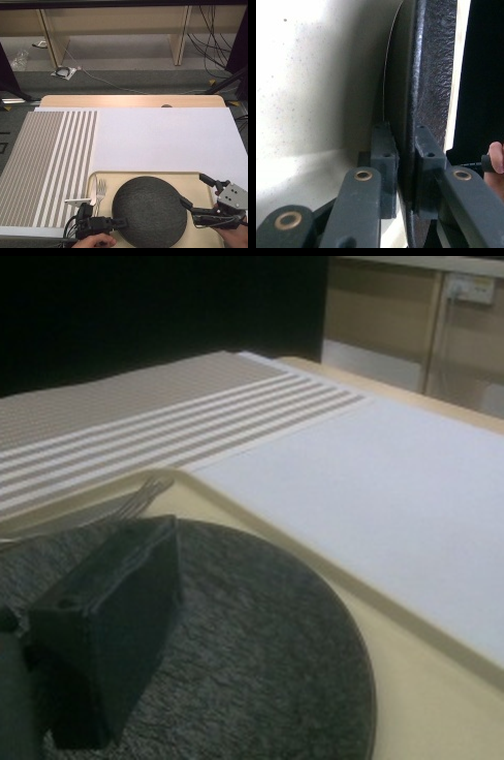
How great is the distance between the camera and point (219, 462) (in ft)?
1.382

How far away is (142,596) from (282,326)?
1.179 m

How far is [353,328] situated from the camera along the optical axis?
1.701 m

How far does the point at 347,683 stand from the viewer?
0.201 metres

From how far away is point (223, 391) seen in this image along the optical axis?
0.574m

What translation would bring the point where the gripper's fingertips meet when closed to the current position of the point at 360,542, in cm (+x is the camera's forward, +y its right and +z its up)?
(20.9, 5.3, -1.8)

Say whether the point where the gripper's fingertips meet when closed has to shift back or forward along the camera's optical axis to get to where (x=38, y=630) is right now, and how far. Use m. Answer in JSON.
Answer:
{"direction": "back", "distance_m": 0.043}

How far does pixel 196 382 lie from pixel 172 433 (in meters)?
0.148

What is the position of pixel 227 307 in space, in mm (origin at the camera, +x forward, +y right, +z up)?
(981, -48, 425)

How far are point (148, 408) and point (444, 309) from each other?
1.280 metres

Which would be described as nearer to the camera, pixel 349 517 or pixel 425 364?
pixel 349 517

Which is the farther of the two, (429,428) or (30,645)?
(429,428)

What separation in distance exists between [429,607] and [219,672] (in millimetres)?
130

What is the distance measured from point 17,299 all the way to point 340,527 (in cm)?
61.4

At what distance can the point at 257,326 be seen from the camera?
3.528ft

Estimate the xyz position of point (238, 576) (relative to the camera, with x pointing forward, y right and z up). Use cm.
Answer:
(25.6, -0.6, -3.8)

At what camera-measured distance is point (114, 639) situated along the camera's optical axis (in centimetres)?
7.1

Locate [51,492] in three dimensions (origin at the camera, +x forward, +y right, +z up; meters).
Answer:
(0.391, -0.158, 0.013)

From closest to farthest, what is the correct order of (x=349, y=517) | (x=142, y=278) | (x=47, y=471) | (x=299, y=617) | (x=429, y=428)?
(x=299, y=617) → (x=349, y=517) → (x=47, y=471) → (x=429, y=428) → (x=142, y=278)

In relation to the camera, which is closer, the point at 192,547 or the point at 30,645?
the point at 30,645

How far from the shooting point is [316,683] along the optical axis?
8.14 inches

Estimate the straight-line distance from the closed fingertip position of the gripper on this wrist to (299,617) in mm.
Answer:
132

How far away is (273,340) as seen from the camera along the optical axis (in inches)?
44.85

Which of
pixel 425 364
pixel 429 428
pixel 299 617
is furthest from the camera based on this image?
pixel 425 364

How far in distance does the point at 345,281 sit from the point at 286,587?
5.539ft

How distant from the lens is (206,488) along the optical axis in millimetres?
371

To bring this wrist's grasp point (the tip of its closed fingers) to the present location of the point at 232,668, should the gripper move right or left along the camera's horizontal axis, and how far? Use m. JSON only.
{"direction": "left", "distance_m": 0.033}
